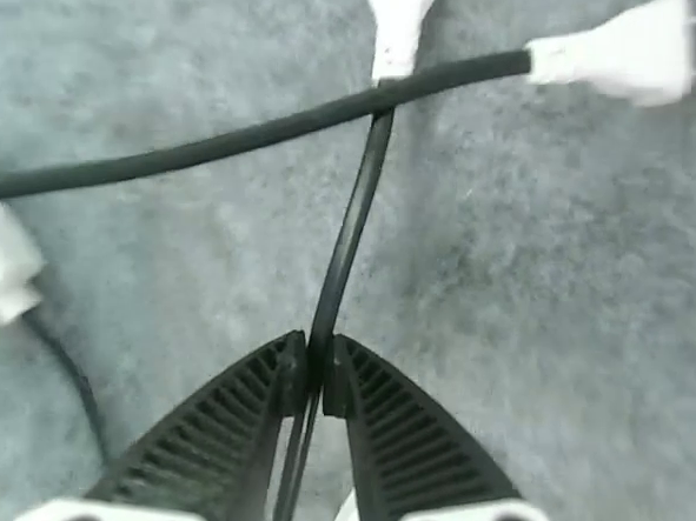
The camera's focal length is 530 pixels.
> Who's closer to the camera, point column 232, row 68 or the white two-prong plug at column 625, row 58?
white two-prong plug at column 625, row 58
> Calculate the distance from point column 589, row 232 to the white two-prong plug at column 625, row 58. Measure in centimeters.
4.5
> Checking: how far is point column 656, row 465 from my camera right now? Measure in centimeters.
15.7
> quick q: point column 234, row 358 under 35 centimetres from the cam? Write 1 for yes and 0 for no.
1
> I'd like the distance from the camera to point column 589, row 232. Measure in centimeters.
14.7
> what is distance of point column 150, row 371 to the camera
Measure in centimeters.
16.9
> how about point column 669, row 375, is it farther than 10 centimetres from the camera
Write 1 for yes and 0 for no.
1
